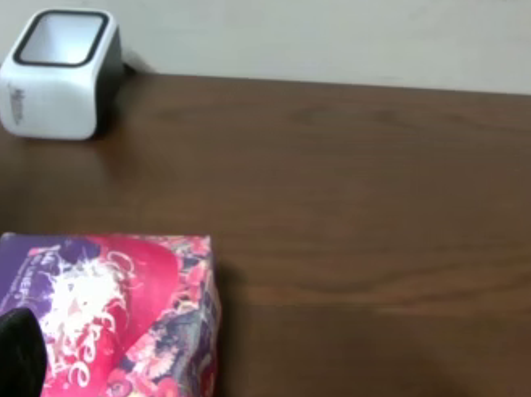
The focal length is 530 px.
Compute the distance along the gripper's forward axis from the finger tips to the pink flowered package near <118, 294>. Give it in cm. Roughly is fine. 12
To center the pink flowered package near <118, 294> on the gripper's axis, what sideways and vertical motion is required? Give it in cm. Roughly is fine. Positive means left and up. (8, -8)
